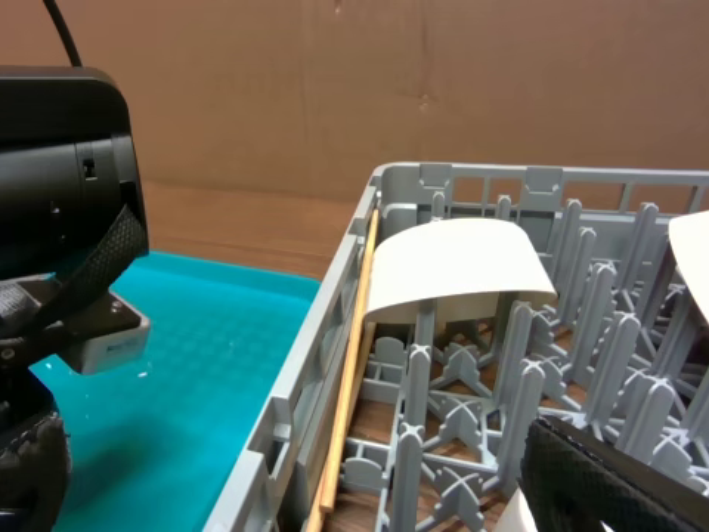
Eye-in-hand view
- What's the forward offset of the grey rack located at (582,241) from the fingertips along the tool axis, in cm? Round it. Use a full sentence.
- The fingertips would come level with the grey rack located at (582,241) after a forward move of 25 cm.
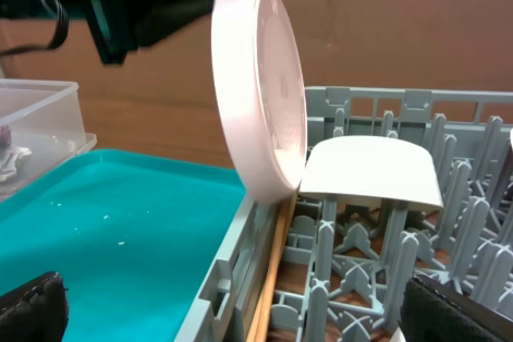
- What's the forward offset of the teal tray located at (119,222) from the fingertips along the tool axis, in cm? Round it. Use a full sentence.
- The fingertips would come level with the teal tray located at (119,222) after a forward move of 26 cm.
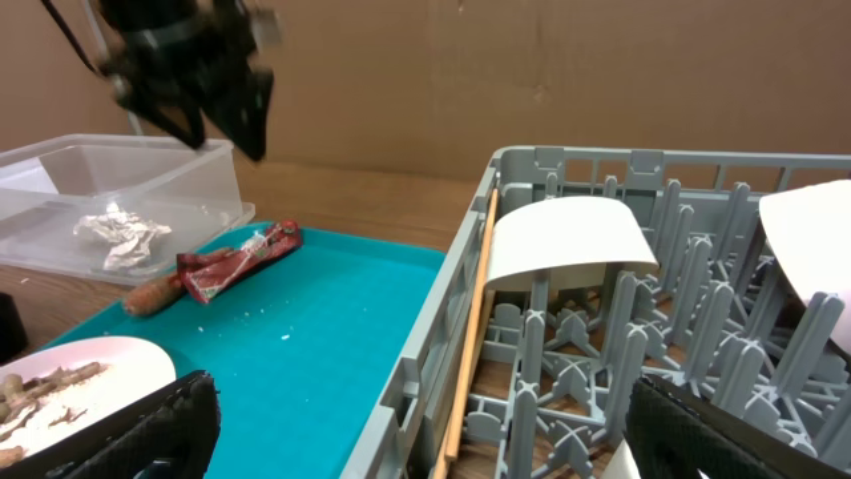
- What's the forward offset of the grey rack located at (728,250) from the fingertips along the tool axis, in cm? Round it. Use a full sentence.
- The fingertips would come level with the grey rack located at (728,250) after a forward move of 28 cm.
